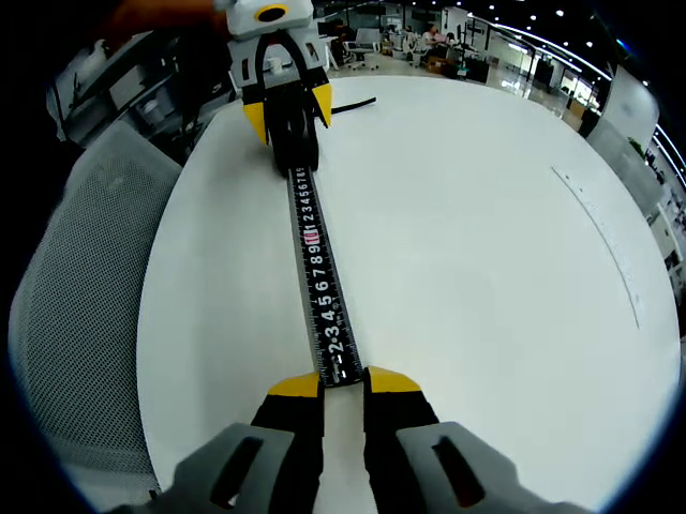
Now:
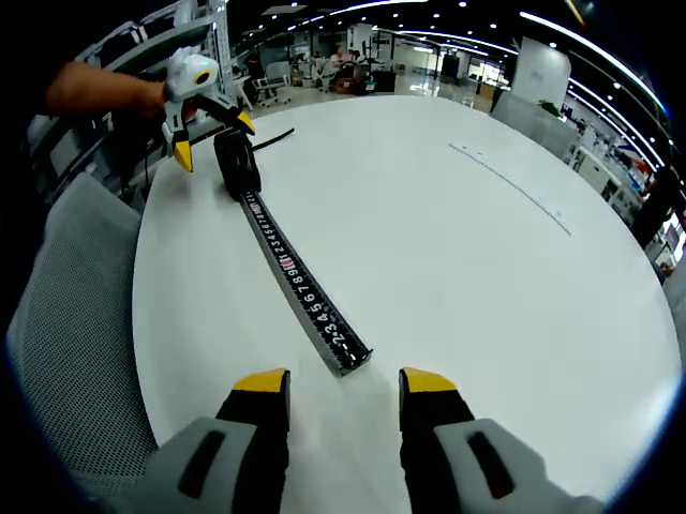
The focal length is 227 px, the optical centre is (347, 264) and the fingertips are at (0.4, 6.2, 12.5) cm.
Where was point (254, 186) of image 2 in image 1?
[310, 157]
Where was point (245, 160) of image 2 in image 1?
[302, 126]
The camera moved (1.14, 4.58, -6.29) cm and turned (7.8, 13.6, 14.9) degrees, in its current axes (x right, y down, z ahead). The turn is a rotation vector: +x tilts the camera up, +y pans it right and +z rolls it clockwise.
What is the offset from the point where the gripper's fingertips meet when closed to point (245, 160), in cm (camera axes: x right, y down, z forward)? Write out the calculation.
Same point in image 1: (302, 126)
Lens distortion: too large to triangulate
Depth by eye ~ 24.1 cm
Right of the camera ~ -12.6 cm
Down from the camera ~ -13.1 cm
Offset = (right, down, depth) - fingertips = (-12.6, -13.1, 24.1) - (0.4, 6.2, 12.5) = (-13.0, -19.3, 11.6) cm
Is that point where the fingertips would close? no
